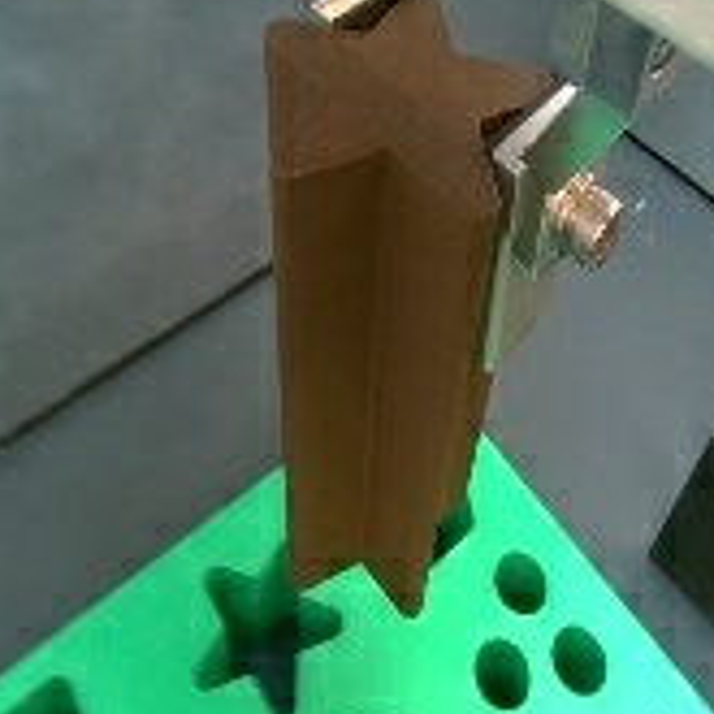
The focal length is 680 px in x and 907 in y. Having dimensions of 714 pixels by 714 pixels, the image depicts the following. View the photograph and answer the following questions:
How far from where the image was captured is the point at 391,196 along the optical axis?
119mm

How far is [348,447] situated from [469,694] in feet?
0.43

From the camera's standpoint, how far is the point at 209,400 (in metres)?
0.38

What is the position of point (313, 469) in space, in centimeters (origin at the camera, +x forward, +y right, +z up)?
(15.2, -1.0, -1.9)

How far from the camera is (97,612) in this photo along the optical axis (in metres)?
0.26

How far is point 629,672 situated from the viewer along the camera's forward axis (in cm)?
25.7

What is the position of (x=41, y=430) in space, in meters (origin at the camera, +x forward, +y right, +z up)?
(0.364, -0.167, -0.029)

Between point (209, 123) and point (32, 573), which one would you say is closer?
point (32, 573)

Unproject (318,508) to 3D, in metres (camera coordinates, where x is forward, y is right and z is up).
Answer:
(0.161, -0.009, -0.027)

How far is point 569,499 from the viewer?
1.181 feet

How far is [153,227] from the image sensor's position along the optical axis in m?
0.39

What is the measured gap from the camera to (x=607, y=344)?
424 mm

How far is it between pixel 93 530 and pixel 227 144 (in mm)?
187

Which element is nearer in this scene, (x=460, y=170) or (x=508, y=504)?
(x=460, y=170)

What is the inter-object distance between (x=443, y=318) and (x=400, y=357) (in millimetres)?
16

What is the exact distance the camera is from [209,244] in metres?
0.41

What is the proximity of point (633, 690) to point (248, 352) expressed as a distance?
0.806 ft

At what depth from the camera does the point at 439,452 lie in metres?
0.14

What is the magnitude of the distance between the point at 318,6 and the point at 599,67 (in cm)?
5.7

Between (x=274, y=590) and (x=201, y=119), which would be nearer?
(x=274, y=590)

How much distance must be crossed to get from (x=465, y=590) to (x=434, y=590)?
13 millimetres

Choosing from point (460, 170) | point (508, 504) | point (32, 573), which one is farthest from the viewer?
point (32, 573)

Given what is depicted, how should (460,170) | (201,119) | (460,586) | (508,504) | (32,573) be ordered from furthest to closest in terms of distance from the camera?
(201,119) → (32,573) → (508,504) → (460,586) → (460,170)
